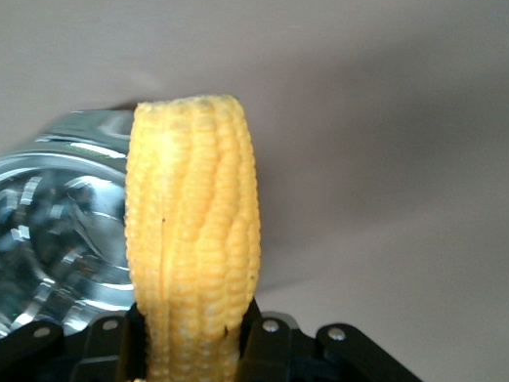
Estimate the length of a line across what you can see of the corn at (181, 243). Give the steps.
Real size ≈ 4.3 cm
Endpoints: (127, 243), (259, 243)
Size in pixels = 259 − 127 = 132 px
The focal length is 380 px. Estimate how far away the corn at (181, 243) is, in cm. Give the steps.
Depth = focal length × real size ÷ size in pixels = 380 × 4.3 ÷ 132 = 12.4 cm
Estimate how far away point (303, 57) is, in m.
0.352
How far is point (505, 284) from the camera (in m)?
0.398
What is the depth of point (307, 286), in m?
0.427
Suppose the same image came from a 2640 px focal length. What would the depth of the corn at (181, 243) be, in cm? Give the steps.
Depth = focal length × real size ÷ size in pixels = 2640 × 4.3 ÷ 132 = 86.0 cm
